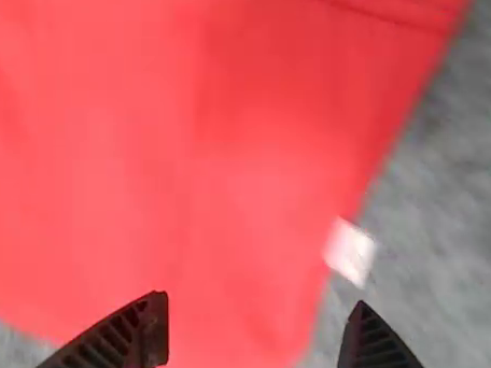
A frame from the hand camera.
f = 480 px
Operator: 4 cm of clearance, enough for the small white tag? Reply YES or NO.
Robot: YES
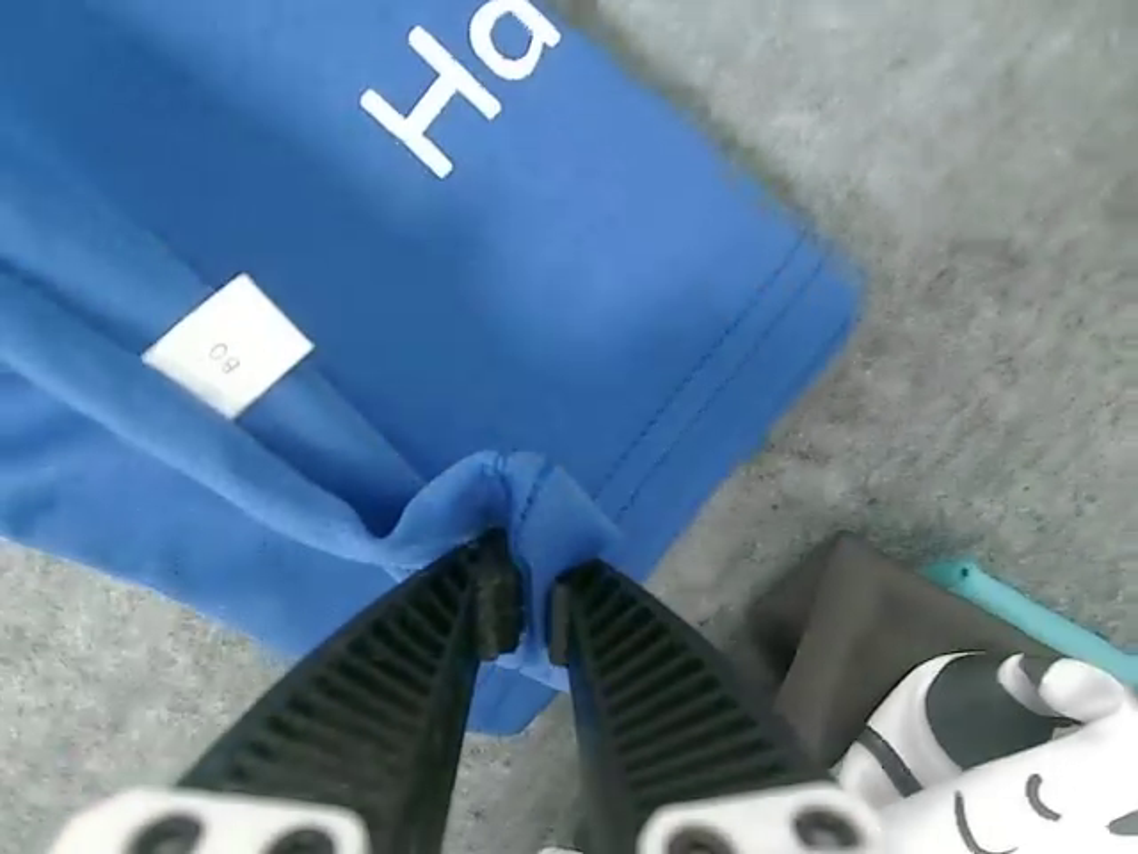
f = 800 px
Operator: 4 cm of clearance, enough for the small white label? Reply YES or NO.
Robot: YES
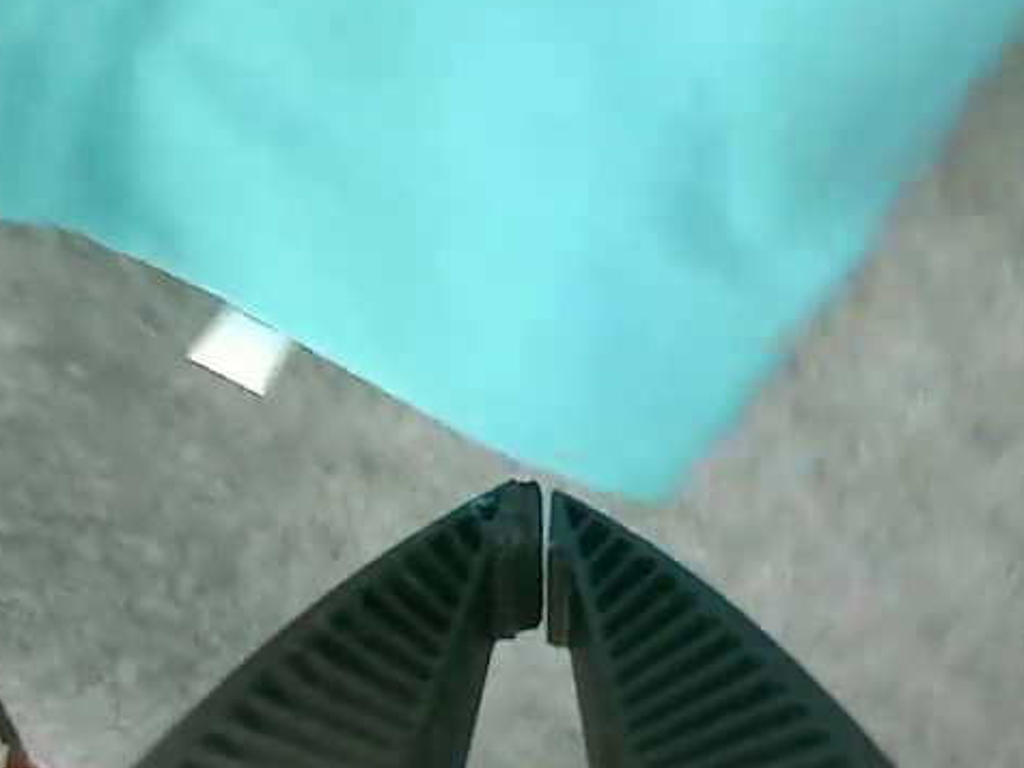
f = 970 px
Operator: 3 cm of clearance, enough for the white tag? Reply YES or NO.
Robot: YES
